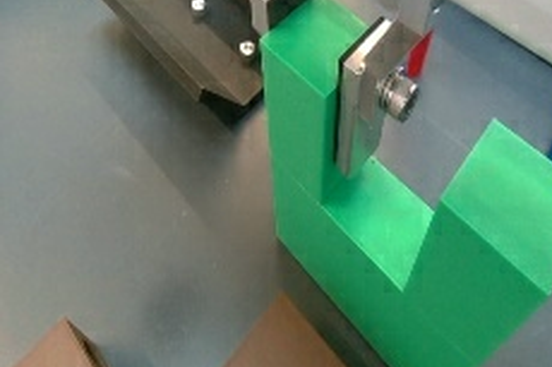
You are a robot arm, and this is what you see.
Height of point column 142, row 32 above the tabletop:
4 cm
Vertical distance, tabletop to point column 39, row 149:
0 cm
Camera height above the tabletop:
18 cm
